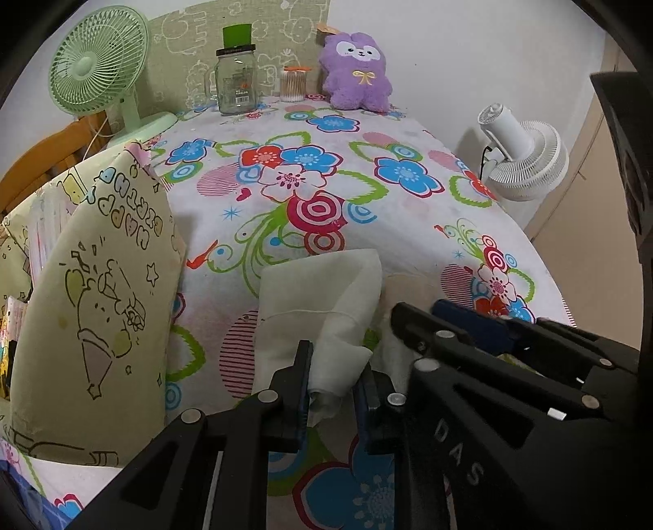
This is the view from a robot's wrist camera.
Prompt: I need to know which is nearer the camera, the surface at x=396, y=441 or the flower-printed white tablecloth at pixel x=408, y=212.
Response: surface at x=396, y=441

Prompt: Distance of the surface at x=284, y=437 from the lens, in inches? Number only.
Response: 2.5

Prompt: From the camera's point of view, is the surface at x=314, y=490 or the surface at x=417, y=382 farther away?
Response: surface at x=314, y=490

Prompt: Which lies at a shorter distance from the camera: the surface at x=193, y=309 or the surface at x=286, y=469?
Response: surface at x=286, y=469

